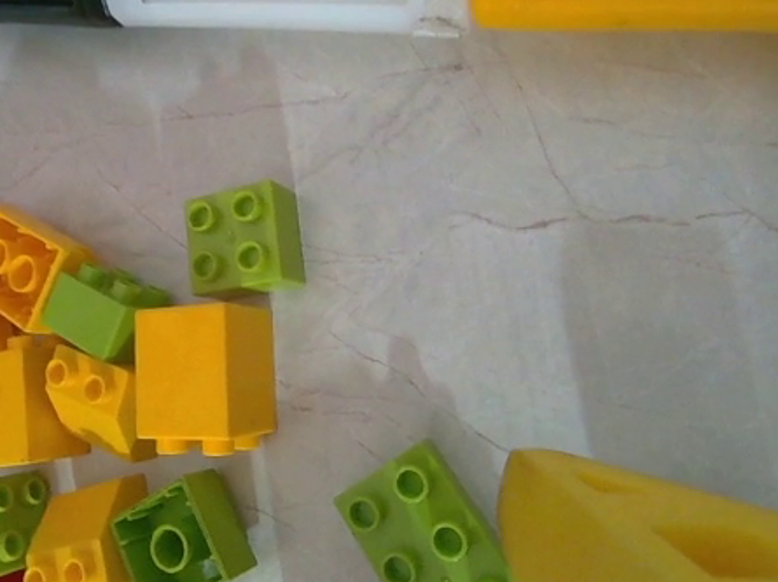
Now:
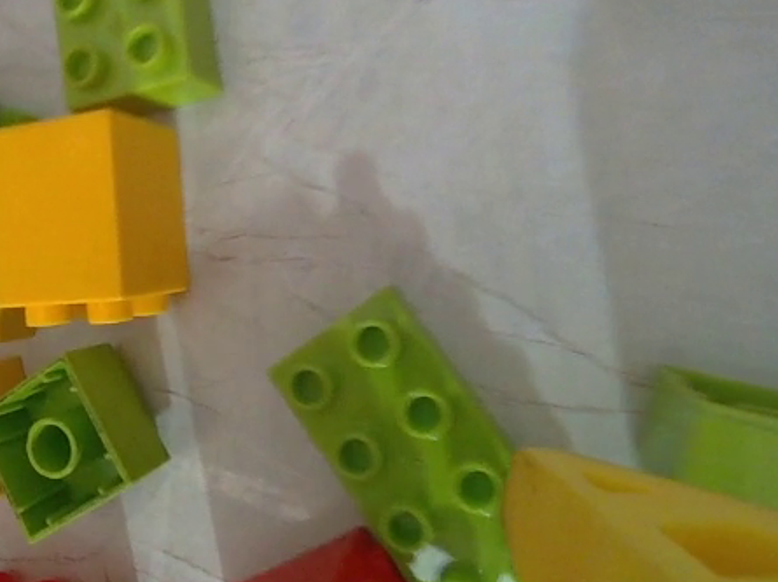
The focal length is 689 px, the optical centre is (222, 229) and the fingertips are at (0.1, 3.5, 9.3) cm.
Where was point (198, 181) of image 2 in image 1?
[285, 349]
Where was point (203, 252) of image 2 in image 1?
[287, 403]
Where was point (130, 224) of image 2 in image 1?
[236, 384]
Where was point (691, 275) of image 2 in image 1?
[652, 446]
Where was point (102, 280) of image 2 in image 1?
[214, 423]
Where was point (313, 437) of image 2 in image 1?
[366, 553]
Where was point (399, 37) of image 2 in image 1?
[434, 253]
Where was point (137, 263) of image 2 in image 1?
[239, 411]
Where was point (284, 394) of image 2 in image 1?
[345, 518]
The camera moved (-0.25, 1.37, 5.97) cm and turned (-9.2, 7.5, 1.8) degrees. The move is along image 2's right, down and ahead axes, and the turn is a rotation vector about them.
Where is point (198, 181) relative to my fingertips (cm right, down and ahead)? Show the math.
Same point in image 1: (285, 349)
Lens distortion: small
Corrected for the turn = (285, 349) rotated by (9.2, -7.5, -1.8) degrees = (196, 236)
Disparity in y = 236 − 181 = 55 px
Pixels from centre = 236 − 229 = 7 px
Depth = (focal length × move down − pixels from centre × move ahead) ÷ disparity = (689 × 1.37 − 7 × 5.97) ÷ 55 = (943.93 − 41.79) ÷ 55 = 902.14 ÷ 55 = 16.4 cm
Right of the camera = (x − centre x) × depth ÷ focal length = (198 − 222) × 16.4 ÷ 689 = -0.6 cm
Down from the camera = (y − centre y) × depth ÷ focal length = (181 − 229) × 16.4 ÷ 689 = -1.1 cm
Offset = (right, down, depth) − fingertips = (-0.6, -1.1, 16.4) − (0.1, 3.5, 9.3) = (-0.7, -4.6, 7.1) cm
Between the fingers? no
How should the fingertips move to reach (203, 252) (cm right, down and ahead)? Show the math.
Same point in image 1: (287, 403)
Lens distortion: small
Corrected for the turn = (287, 403) rotated by (9.2, -7.5, -1.8) degrees = (199, 288)
Disparity in y = 288 − 252 = 36 px
Pixels from centre = 288 − 229 = 59 px
Depth = (focal length × move down − pixels from centre × move ahead) ÷ disparity = (689 × 1.37 − 59 × 5.97) ÷ 36 = (943.93 − 352.23) ÷ 36 = 591.7 ÷ 36 = 16.4 cm
Right of the camera = (x − centre x) × depth ÷ focal length = (203 − 222) × 16.4 ÷ 689 = -0.5 cm
Down from the camera = (y − centre y) × depth ÷ focal length = (252 − 229) × 16.4 ÷ 689 = 0.5 cm
Offset = (right, down, depth) − fingertips = (-0.5, 0.5, 16.4) − (0.1, 3.5, 9.3) = (-0.6, -3.0, 7.1) cm
Between the fingers? no
